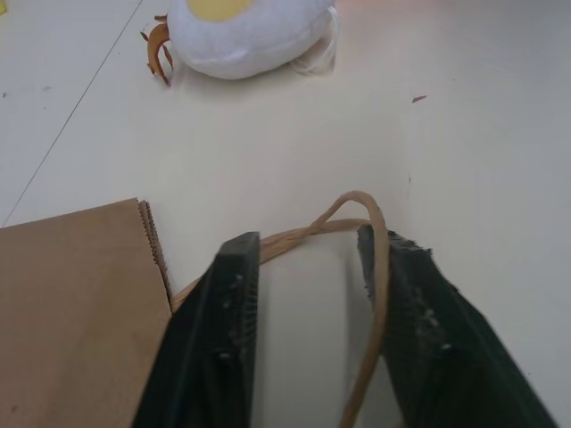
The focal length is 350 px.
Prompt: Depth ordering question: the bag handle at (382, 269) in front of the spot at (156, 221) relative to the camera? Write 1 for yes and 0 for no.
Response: 1

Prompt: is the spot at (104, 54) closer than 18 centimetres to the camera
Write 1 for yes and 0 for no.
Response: 0

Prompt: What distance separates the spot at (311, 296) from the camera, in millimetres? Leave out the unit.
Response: 111

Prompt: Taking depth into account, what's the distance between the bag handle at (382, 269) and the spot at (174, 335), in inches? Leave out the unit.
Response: 1.7

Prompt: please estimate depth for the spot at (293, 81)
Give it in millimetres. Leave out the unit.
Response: 177

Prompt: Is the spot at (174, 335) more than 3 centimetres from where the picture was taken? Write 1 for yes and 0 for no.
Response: 1

